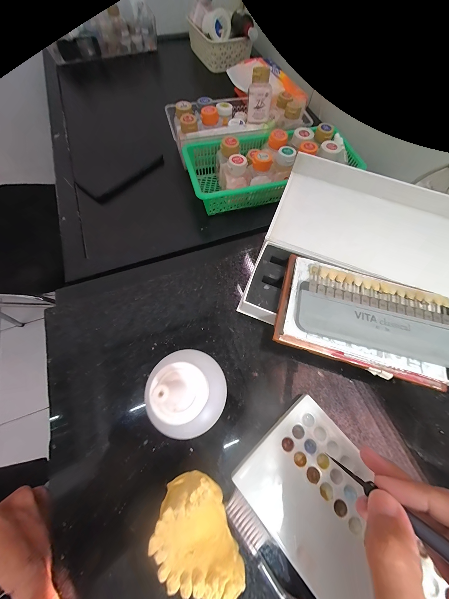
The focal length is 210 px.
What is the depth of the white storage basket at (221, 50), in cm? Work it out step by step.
Opposite edges: (188, 35), (250, 55)
Actual span: about 17.7 cm
Apparent span = sqrt((250 - 188)^2 + (55 - 35)^2) = 65 px
Distance = focal length * actual span / apparent span = 210 * 17.7 / 65 = 57.2 cm
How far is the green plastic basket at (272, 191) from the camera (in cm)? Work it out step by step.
Opposite edges: (190, 182), (354, 150)
Actual span: about 30.2 cm
Apparent span = sqrt((354 - 190)^2 + (182 - 150)^2) = 167 px
Distance = focal length * actual span / apparent span = 210 * 30.2 / 167 = 38.0 cm
